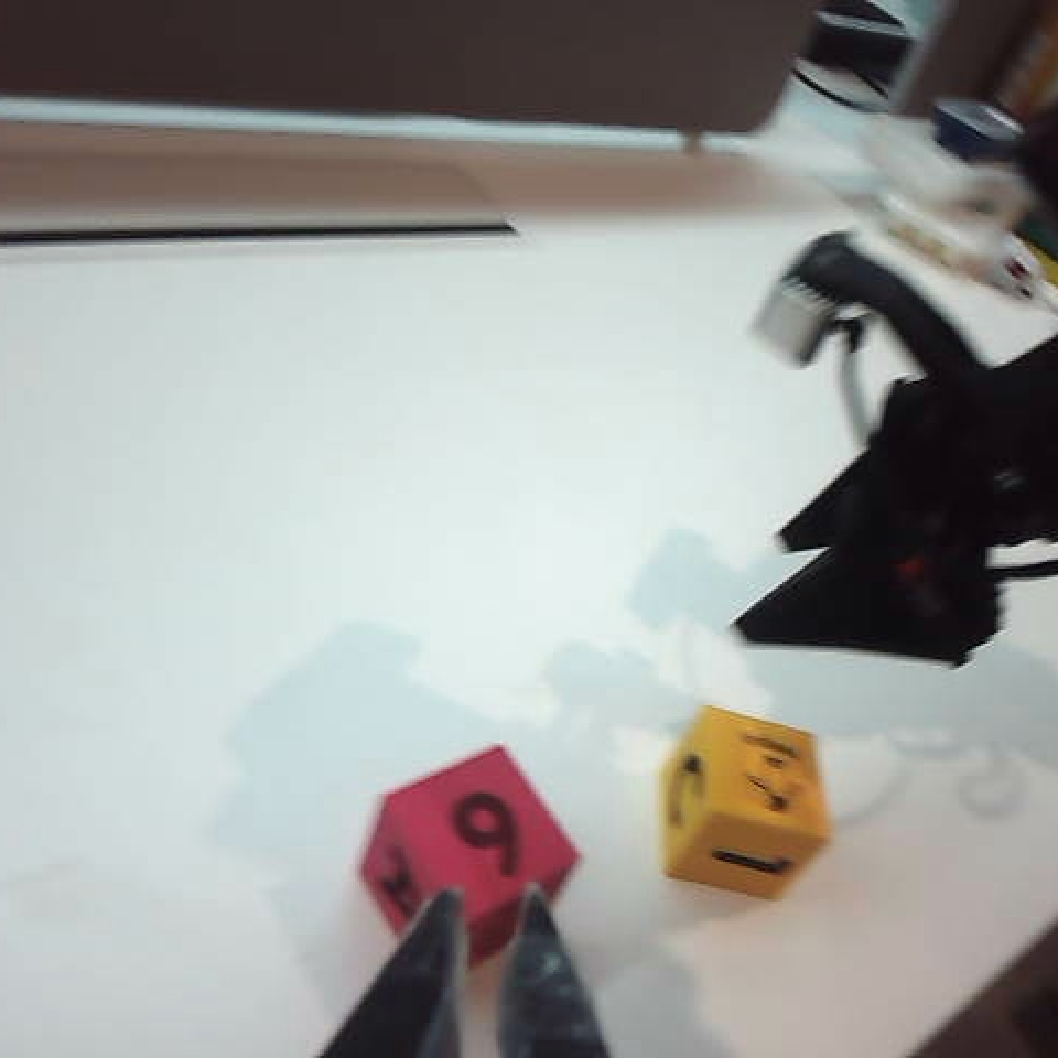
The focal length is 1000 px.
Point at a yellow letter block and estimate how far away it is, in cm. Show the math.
Pixel: (743, 794)
Opposite edges: (662, 784), (827, 822)
Size in pixels = √((827 − 662)² + (822 − 784)²) = 169 px
Physical size ≈ 7.1 cm
Distance from the camera = focal length × physical size ÷ size in pixels = 1000 × 7.1 ÷ 169 = 42.0 cm
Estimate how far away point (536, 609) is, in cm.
48.5
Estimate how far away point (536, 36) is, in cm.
78.6
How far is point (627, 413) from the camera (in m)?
0.64
